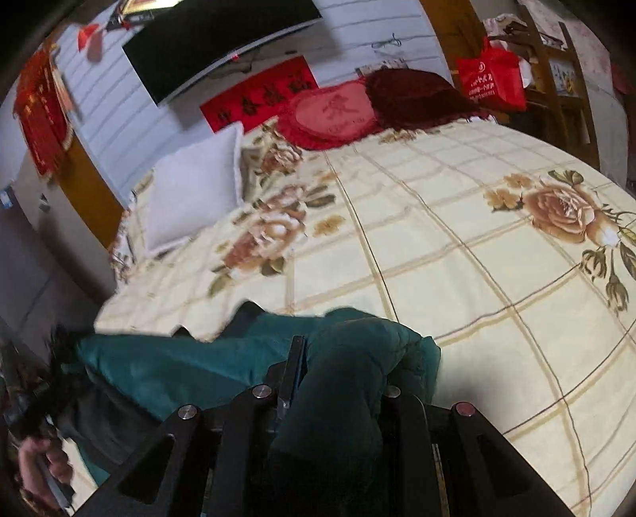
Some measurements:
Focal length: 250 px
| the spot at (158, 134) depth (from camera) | 79 centimeters |
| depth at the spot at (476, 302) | 19 centimeters |
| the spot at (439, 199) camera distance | 31 centimeters |
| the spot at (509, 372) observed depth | 13 centimeters |
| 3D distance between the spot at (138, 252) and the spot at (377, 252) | 95 centimeters |
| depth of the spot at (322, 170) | 58 centimeters |
